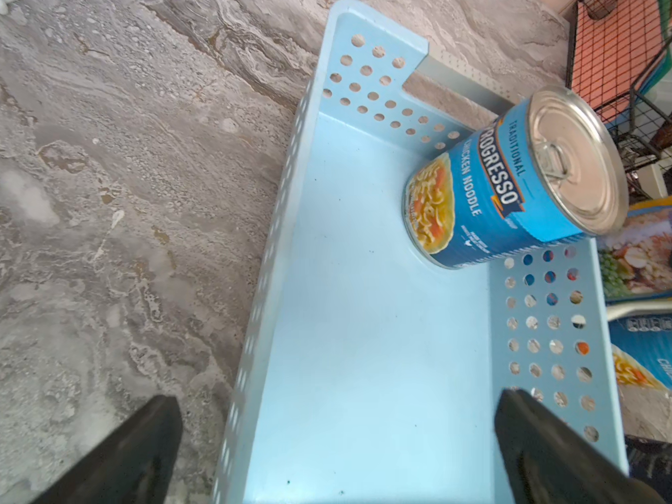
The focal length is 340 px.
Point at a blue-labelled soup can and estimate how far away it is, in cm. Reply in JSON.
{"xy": [529, 184], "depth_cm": 17.2}
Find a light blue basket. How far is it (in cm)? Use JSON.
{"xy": [389, 345], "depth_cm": 22.6}
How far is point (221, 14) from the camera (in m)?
0.246
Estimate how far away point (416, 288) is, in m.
0.247
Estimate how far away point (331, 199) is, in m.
0.238
